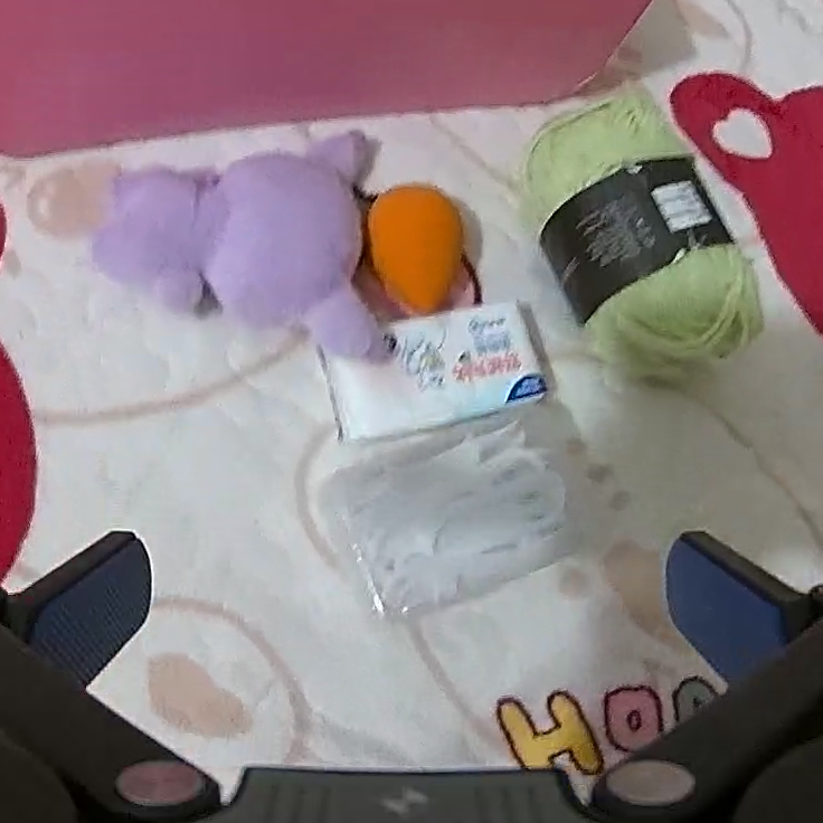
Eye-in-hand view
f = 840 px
Would nudging the purple plush rightward in the camera's view give it more room from the orange egg-shaped sponge?
no
To centre the purple plush in a zoomed-in view, which direction should the view window pan, left or right?
left
Which thirds line would the green yarn skein have to cross the centre of the frame to reach: left or right?
left
For someone standing across from the camera and looking straight back at it, is the green yarn skein to the right or left of the orange egg-shaped sponge?
left
